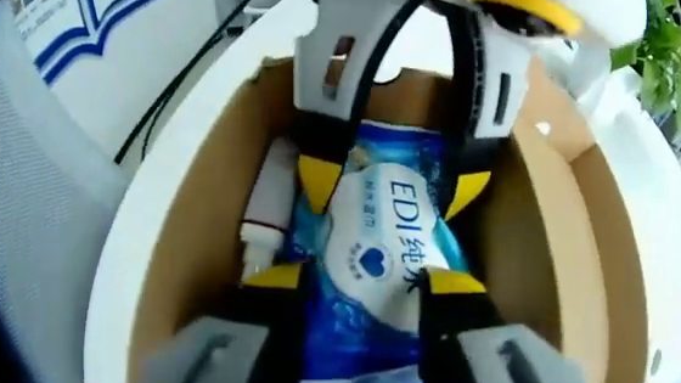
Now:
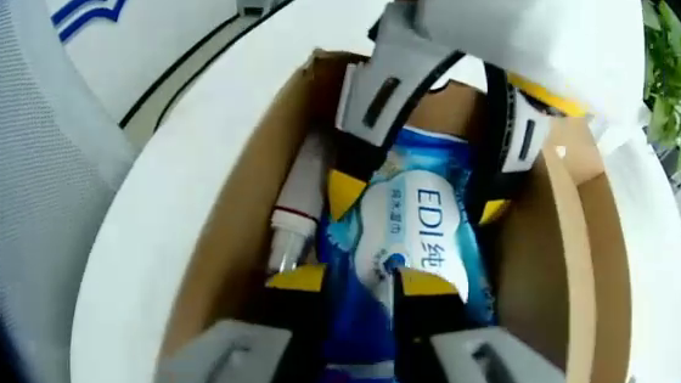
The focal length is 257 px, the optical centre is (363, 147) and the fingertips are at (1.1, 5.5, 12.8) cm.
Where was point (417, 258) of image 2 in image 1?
[397, 253]
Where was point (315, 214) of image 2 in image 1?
[283, 225]
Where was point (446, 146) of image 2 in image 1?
[414, 139]
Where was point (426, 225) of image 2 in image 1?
[402, 218]
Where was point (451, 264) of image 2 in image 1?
[433, 260]
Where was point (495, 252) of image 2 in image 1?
[480, 240]
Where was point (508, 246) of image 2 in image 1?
[492, 233]
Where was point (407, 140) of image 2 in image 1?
[373, 135]
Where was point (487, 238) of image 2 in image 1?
[465, 231]
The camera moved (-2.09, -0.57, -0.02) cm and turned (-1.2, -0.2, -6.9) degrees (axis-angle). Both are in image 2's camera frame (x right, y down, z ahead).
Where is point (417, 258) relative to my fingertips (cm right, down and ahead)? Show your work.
In image 1: (397, 253)
Lens distortion: too large to triangulate
Depth by eye ≈ 14.0 cm
Right of the camera ≈ 3.2 cm
Down from the camera ≈ 6.6 cm
From the fingertips = (right, down, depth) - fingertips = (3.2, 6.6, 14.0) - (1.1, 5.5, 12.8) = (2.1, 1.1, 1.2) cm
If I closed now, would that point be between the fingertips? maybe
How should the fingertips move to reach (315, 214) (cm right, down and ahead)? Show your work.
In image 1: (283, 225)
Lens distortion: too large to triangulate
Depth by eye ≈ 14.9 cm
Right of the camera ≈ -2.9 cm
Down from the camera ≈ 4.1 cm
From the fingertips = (right, down, depth) - fingertips = (-2.9, 4.1, 14.9) - (1.1, 5.5, 12.8) = (-4.0, -1.4, 2.1) cm
If I closed now, would that point be between the fingertips? no
